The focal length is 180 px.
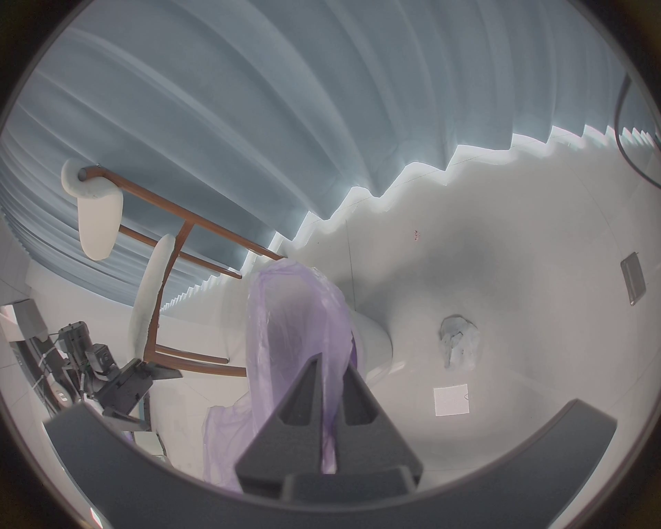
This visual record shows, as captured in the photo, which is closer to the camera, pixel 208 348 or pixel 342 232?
pixel 342 232

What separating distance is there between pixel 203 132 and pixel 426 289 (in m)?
0.734

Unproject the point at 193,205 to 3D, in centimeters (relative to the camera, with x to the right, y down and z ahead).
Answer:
(-50.4, -22.1, 54.1)

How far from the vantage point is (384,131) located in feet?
1.394

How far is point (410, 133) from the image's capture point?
1.396 feet

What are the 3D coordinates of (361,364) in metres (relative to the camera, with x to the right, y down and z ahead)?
(0.042, 0.131, 0.217)

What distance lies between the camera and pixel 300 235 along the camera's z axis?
0.761 m

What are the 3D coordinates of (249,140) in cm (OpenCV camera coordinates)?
(-21.1, -32.6, 38.3)

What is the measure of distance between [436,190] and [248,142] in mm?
580

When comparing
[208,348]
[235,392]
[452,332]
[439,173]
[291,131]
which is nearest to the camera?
[452,332]

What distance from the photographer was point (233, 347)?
73.6 centimetres

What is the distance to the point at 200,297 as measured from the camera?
111.4cm

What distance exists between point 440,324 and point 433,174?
0.497m

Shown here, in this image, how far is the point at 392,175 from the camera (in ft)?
1.808

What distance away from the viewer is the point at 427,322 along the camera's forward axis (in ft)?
1.280

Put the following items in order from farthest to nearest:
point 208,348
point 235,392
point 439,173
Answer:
point 208,348
point 235,392
point 439,173

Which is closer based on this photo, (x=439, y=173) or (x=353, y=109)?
(x=353, y=109)

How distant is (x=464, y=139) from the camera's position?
420mm

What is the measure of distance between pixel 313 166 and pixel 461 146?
56.4cm

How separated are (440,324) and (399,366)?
0.140 m

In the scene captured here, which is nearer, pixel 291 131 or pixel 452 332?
pixel 452 332

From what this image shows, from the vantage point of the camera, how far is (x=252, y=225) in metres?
0.742

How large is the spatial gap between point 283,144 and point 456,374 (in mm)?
723
